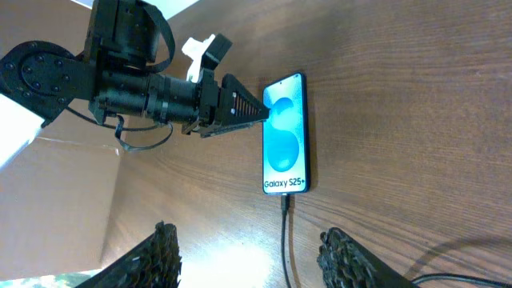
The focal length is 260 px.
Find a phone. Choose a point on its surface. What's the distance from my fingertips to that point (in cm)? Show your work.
Where the fingertips would meet: pixel (253, 238), depth ≈ 9.5 cm
Phone: pixel (285, 126), depth ≈ 35.1 cm
Forward = object depth − fingertip depth = 35.1 − 9.5 = 25.6 cm
Right of the fingertips ≈ 4.3 cm
Down from the fingertips ≈ -5.7 cm
Total distance = √(forward² + right² + down²) = √(25.6² + 4.3² + (-5.7)²) = 26.6 cm
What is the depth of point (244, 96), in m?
0.33
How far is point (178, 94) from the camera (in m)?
0.30
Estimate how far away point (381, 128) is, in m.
0.27
